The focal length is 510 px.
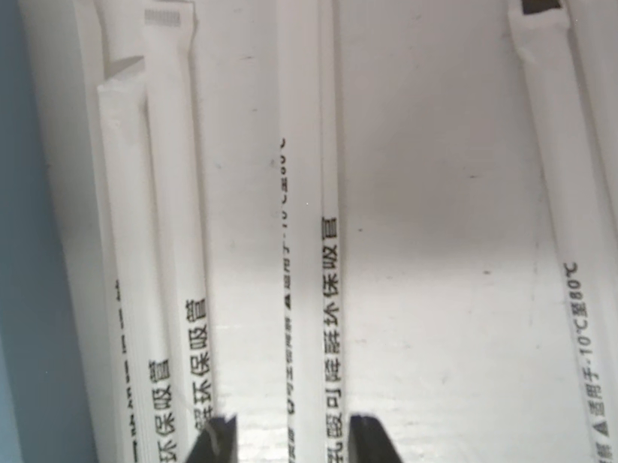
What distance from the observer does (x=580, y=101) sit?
5.45 inches

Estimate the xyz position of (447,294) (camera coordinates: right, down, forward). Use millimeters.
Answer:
(38, 15, 149)

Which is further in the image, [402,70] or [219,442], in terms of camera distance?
[402,70]

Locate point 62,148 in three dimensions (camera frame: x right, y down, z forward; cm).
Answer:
(-7.3, -2.3, 14.3)

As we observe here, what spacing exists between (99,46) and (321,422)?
0.121 m

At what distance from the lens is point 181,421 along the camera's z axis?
0.513 ft

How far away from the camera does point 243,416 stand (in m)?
0.156

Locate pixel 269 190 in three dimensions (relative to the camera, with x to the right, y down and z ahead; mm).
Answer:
(-12, -12, 144)

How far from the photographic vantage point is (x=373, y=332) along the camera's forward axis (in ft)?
0.495

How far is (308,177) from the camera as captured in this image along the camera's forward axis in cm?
14.3

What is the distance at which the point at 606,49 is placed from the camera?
0.135 m

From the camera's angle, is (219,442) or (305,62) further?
(305,62)

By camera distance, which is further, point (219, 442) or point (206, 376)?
point (206, 376)

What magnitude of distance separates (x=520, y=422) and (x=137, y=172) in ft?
0.416

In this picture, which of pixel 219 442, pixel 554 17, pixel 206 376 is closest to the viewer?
pixel 219 442

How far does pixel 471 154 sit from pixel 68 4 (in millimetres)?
122

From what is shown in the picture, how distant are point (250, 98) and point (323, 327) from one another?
6.5cm

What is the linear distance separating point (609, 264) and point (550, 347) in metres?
0.027

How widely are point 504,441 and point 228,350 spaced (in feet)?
0.267

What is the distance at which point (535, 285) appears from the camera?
0.148 m

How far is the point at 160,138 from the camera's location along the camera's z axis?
141mm

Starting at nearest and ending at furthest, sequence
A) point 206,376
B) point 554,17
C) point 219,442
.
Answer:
point 219,442
point 554,17
point 206,376

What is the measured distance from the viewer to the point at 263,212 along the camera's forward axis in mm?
146
